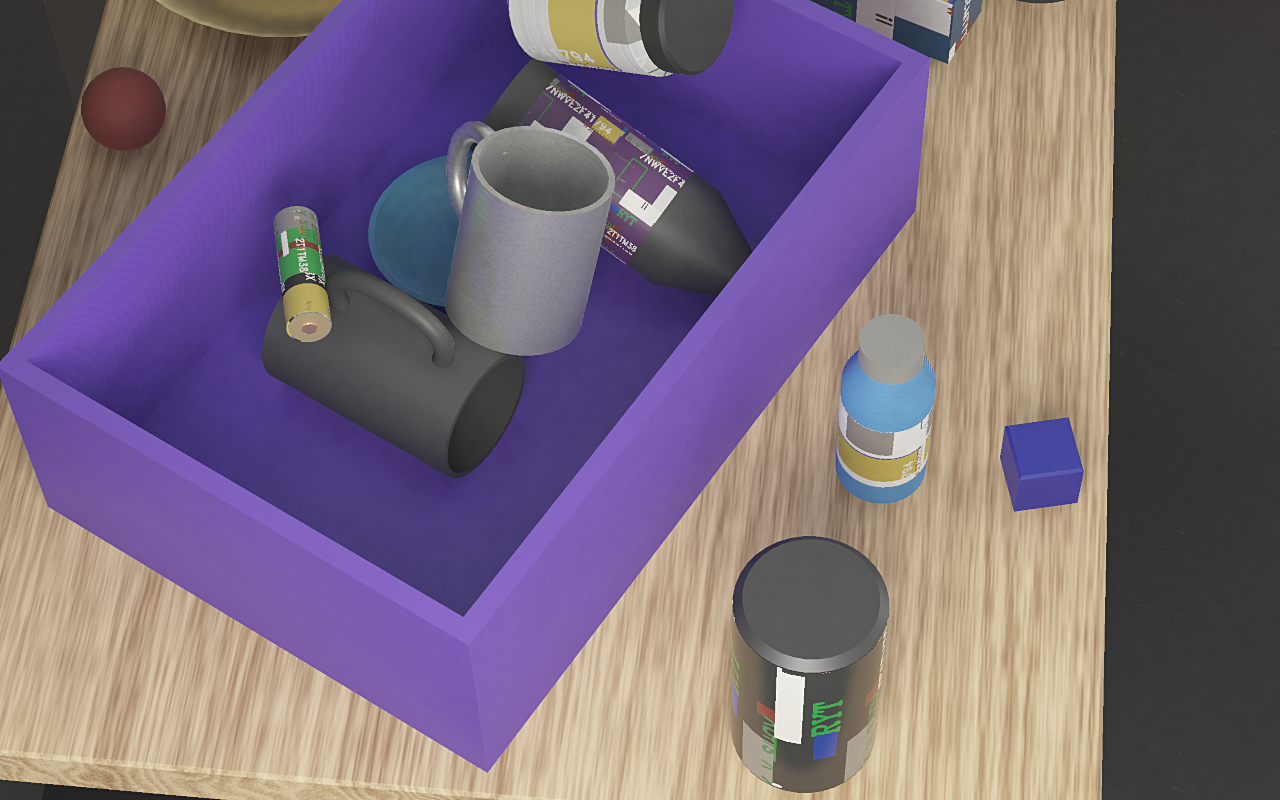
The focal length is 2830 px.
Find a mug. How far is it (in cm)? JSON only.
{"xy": [400, 371], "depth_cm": 132.3}
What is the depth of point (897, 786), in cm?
127.2
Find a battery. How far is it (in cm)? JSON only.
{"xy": [302, 274], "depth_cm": 131.3}
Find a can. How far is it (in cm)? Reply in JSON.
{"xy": [807, 662], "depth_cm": 117.2}
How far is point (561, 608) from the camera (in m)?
1.262
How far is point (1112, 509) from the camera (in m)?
2.233
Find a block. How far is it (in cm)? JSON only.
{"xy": [1041, 464], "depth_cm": 132.9}
